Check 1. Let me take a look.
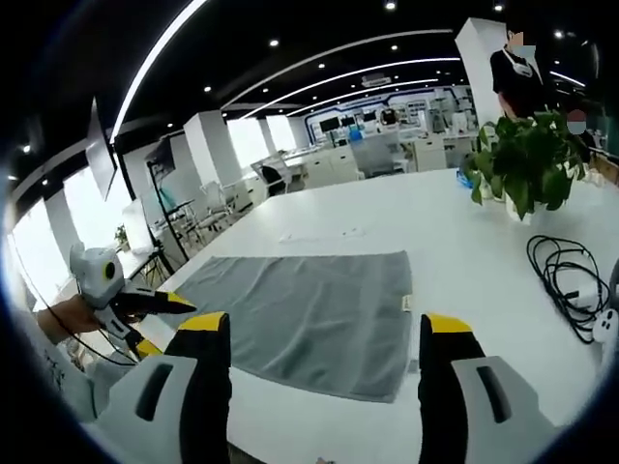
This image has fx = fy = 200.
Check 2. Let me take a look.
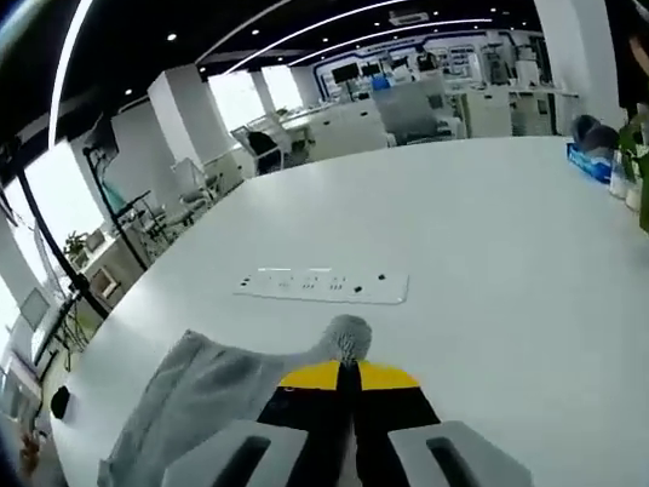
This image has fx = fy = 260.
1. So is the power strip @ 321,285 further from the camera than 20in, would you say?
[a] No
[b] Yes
a
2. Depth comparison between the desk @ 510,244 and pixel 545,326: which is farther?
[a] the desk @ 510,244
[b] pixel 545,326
a
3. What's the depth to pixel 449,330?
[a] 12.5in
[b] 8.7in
b
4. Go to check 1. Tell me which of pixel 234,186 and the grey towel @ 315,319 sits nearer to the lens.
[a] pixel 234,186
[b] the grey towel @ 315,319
b
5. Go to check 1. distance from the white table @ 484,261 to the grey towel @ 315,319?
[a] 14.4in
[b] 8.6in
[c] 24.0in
a
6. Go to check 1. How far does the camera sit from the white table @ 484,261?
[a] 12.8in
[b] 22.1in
a
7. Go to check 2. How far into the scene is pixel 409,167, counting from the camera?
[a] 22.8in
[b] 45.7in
a
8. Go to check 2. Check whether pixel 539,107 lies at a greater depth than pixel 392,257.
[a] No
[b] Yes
b
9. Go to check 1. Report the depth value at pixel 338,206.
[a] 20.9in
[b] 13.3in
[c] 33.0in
c
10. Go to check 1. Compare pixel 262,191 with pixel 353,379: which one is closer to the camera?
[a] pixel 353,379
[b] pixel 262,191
a
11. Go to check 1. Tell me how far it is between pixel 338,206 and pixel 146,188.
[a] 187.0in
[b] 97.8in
a
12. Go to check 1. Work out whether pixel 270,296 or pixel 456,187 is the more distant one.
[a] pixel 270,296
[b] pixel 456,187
b
